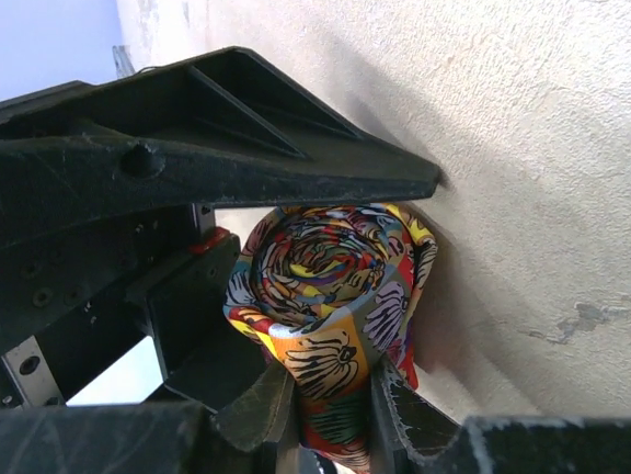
Checking: how far is the spot at pixel (57, 212) from the spot at pixel (364, 149) (cm)? Roughly is fine.
=> 8 cm
depth of the spot at pixel (595, 114)
Report lengths in cm. Roughly is fine.
=> 9 cm
What distance separates the spot at pixel (57, 212) from the camera (cm)? Roughly is fine.
=> 11 cm
please estimate depth for the spot at pixel (364, 149)
Report lengths in cm. Roughly is fine.
=> 14 cm
What is the distance between the camera and the spot at pixel (156, 280) (cm)? Roughly is fine.
=> 18 cm
Relative to the camera, is the spot at pixel (622, 170) farther off than the spot at pixel (445, 338)?
=> no
What's the z-distance of the spot at pixel (388, 272) from the camera (cm)? Roughly is fine.
=> 13 cm
